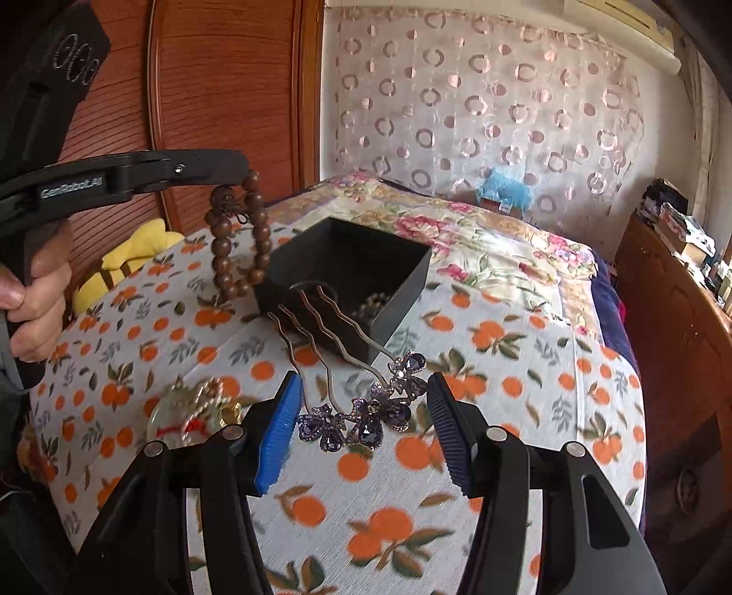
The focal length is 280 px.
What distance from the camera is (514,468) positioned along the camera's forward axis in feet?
0.19

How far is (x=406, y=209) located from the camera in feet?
4.00

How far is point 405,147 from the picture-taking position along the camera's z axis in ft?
5.97

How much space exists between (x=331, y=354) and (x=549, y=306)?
705 mm

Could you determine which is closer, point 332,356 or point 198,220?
point 332,356

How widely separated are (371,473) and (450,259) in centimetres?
83.6

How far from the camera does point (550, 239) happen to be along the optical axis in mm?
1080

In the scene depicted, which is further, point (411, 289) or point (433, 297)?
point (433, 297)

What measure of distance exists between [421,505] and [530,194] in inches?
80.17

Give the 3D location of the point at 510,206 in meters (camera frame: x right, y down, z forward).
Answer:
(0.941, -0.663, 1.564)

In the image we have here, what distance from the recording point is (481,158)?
5.371ft

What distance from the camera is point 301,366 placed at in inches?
9.02

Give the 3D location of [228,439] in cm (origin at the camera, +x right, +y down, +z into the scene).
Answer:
(-4.1, 3.9, 7.1)

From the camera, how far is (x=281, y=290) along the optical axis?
224 mm

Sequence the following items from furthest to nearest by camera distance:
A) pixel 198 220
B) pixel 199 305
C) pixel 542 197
pixel 542 197
pixel 198 220
pixel 199 305

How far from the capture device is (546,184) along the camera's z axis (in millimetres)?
1491

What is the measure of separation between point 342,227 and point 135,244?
1.883 ft

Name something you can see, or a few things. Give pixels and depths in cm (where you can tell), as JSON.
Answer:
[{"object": "brown wooden bead bracelet", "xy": [238, 238]}, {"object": "orange-print cloth", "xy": [526, 366], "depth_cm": 23.1}, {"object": "purple flower hair comb", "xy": [362, 417], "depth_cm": 11.0}, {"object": "black box", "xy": [348, 275], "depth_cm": 32.0}]
